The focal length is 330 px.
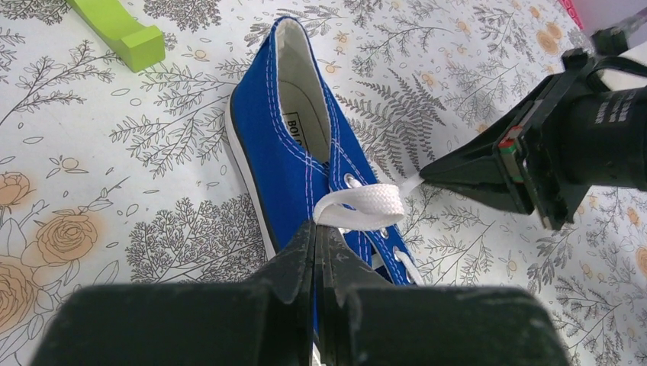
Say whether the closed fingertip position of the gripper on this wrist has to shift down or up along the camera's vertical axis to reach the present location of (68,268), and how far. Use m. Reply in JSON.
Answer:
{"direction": "down", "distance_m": 0.025}

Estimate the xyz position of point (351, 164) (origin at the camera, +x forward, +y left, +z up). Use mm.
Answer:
(191, -15, 13)

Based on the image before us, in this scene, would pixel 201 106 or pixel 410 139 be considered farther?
pixel 410 139

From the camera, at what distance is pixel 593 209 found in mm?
360

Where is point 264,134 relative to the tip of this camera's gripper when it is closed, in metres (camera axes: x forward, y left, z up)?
(0.036, 0.032, 0.048)

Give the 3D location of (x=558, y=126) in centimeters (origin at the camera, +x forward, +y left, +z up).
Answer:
(19.4, -14.0, 3.6)

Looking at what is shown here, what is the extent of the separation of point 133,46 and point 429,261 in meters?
0.256

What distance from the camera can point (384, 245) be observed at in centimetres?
18.2

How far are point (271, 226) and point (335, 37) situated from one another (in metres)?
0.201

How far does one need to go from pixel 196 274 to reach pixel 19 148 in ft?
0.400

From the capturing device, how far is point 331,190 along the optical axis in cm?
17.5

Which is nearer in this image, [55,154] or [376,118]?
[55,154]

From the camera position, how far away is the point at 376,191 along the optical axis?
121 mm

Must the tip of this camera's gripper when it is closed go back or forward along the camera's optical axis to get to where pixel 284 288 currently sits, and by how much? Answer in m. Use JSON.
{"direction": "back", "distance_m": 0.076}

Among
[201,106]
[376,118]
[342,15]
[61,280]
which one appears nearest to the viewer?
[61,280]

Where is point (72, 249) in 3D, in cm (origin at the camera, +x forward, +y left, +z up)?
(17.7, 13.8, -3.4)

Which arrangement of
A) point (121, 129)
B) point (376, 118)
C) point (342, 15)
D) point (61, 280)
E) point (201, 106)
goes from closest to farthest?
point (61, 280)
point (121, 129)
point (201, 106)
point (376, 118)
point (342, 15)

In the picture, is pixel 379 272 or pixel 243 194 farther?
pixel 243 194

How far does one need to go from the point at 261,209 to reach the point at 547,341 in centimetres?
18.3

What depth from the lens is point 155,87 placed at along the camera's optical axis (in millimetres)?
225

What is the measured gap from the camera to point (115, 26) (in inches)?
8.57

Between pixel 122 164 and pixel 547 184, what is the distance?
10.33 inches

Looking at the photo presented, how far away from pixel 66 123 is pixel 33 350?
125mm

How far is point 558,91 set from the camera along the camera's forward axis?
199 mm

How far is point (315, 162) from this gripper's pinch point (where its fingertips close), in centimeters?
4.4

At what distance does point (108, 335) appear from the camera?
3.0 cm

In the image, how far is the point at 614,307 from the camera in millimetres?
317
